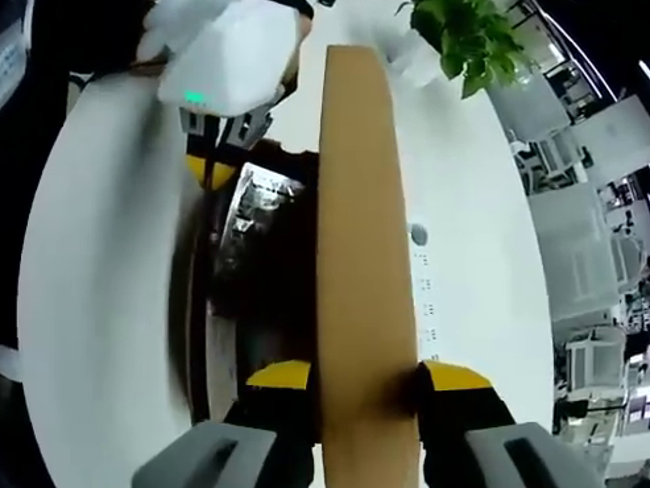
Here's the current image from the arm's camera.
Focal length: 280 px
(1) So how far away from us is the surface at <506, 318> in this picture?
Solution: 20.4 in
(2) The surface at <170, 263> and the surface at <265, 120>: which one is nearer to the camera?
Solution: the surface at <265, 120>
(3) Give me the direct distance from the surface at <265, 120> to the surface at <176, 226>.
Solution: 6.9 in
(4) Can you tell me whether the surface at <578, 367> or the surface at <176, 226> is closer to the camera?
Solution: the surface at <176, 226>
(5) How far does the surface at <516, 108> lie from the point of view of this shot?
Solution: 49.3 in
